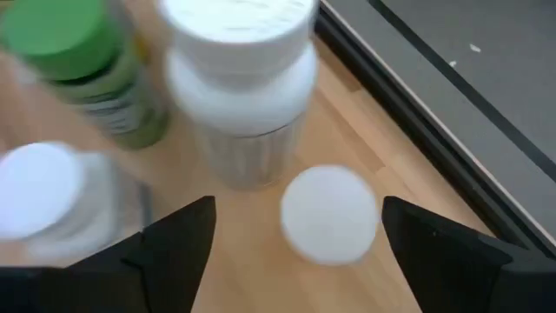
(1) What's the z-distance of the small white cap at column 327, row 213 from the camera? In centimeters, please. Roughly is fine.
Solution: Looks like 13 cm.
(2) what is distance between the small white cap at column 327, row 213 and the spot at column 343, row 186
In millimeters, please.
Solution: approx 16 mm
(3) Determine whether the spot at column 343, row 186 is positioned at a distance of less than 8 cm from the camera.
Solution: no
